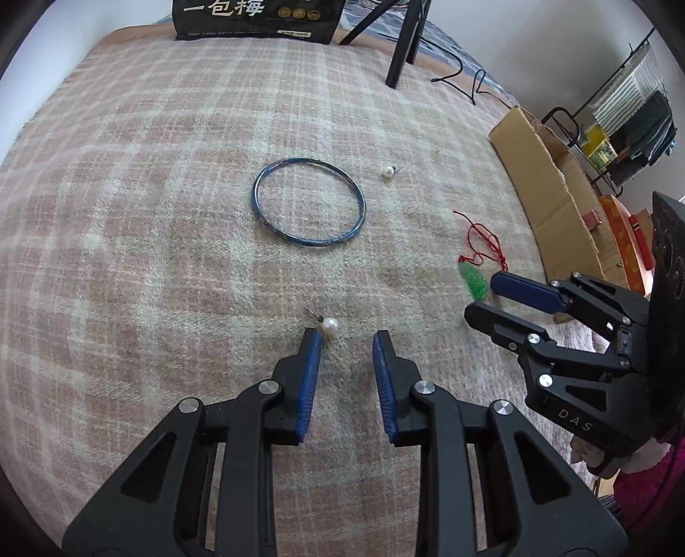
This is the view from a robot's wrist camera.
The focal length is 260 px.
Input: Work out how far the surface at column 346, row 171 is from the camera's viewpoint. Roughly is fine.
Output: approximately 0.17 meters
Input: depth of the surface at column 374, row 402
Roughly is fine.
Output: approximately 0.12 meters
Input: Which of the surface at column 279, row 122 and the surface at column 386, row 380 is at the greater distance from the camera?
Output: the surface at column 279, row 122
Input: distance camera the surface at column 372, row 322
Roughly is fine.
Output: approximately 0.14 meters
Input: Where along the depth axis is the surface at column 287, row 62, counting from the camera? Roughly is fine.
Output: approximately 0.22 meters
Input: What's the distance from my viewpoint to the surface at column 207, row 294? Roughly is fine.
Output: approximately 0.11 meters
